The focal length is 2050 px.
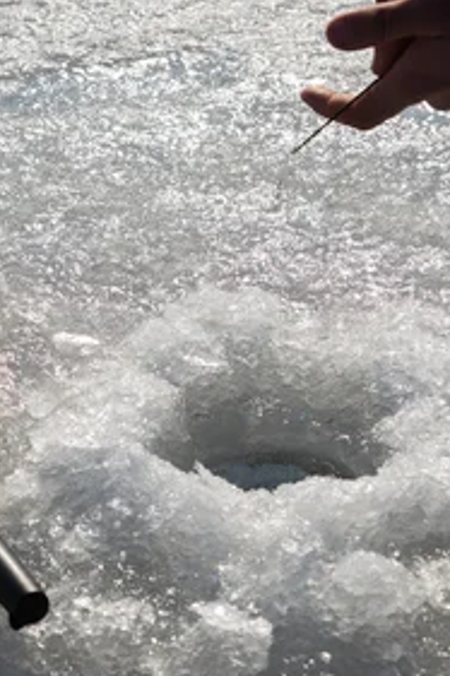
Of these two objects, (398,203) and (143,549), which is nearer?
(143,549)

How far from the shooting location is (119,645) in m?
1.54

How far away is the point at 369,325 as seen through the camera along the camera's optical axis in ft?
6.20

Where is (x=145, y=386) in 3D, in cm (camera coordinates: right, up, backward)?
(-7, -4, -179)

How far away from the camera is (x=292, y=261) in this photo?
201cm

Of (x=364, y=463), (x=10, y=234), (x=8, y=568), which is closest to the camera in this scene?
(x=8, y=568)

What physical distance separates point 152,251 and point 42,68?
0.40 m

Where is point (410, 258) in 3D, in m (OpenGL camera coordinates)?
(0.18, 0.08, -2.02)

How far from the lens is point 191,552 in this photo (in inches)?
63.5

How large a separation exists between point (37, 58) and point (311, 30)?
0.32 m

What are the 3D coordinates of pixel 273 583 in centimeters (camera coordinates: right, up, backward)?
(4, -19, -157)

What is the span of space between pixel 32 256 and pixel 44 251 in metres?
0.01

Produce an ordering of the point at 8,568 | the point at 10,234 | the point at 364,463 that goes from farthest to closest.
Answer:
the point at 10,234, the point at 364,463, the point at 8,568

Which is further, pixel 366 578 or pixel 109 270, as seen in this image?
pixel 109 270

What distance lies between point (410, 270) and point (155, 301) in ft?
0.83

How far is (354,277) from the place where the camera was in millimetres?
1985

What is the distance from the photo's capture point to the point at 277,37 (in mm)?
2397

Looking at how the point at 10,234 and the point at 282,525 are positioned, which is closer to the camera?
the point at 282,525

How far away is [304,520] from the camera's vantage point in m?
1.62

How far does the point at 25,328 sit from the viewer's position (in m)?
1.91

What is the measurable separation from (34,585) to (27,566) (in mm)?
178

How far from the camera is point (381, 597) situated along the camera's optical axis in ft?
5.10

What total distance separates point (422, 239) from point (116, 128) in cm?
39
